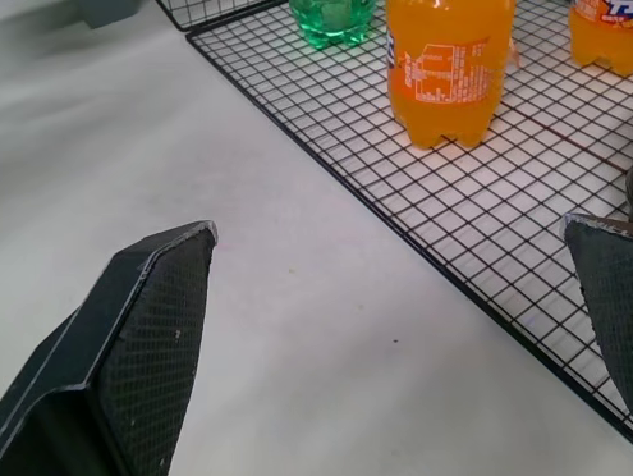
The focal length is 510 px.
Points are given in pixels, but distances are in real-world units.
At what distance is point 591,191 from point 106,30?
1.220 feet

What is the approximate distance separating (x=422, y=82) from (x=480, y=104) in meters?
0.03

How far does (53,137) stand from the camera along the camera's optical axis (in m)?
0.31

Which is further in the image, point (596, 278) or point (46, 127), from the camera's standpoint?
point (46, 127)

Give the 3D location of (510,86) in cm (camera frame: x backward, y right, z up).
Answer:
(-30.2, 12.1, 9.4)

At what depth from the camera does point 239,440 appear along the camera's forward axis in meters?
0.18

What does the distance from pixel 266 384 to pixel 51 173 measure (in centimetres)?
18.6

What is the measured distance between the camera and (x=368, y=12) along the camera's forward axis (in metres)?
0.34

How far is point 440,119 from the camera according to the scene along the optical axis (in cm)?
25.3

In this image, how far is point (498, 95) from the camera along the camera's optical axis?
0.26 metres

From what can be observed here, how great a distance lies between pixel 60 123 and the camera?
32.1 cm

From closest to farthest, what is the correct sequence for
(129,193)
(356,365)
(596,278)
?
(596,278), (356,365), (129,193)

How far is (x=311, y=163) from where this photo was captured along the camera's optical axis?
10.77 inches

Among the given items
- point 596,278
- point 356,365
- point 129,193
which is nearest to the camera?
point 596,278

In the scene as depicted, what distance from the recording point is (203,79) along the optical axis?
0.34 meters

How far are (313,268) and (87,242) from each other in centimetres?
11.4

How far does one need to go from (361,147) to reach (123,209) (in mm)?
130

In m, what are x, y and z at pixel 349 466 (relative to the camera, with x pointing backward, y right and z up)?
(-0.170, 0.011, -0.075)

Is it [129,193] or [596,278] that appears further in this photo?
[129,193]

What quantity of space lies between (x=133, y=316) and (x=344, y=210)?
18.4 cm

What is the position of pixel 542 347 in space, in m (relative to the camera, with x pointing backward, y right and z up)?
(-0.187, 0.085, -0.041)

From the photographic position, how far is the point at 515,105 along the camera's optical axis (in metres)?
0.29

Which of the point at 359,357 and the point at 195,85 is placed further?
the point at 195,85
